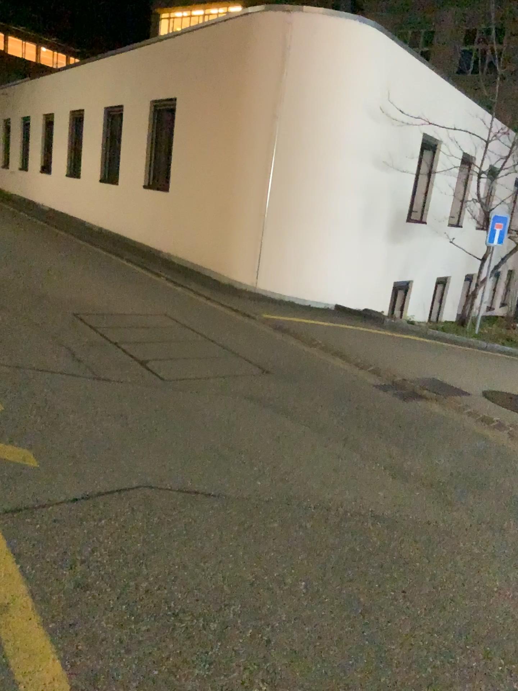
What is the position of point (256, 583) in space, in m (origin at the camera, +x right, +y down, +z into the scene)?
(-0.01, 1.07, 2.51)

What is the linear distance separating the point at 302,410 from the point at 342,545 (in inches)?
73.7

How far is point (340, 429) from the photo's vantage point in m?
4.48

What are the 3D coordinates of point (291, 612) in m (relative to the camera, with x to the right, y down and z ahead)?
(0.14, 1.13, 2.37)

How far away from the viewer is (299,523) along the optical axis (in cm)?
304

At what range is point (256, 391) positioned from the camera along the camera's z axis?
4961mm

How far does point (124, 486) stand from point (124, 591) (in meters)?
0.84

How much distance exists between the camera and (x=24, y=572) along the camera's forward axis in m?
2.33

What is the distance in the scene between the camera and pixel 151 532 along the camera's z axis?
2744mm

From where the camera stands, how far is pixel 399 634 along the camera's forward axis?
236cm

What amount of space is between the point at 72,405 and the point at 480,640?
2.84m

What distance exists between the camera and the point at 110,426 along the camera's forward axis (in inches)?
149

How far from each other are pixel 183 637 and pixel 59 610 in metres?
0.48

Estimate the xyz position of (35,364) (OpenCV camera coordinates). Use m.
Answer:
(-1.79, 0.21, 4.62)

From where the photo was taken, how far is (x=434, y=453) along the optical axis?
4.34 metres

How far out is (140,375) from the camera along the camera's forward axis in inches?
190

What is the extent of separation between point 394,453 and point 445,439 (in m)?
0.72

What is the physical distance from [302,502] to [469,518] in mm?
1015
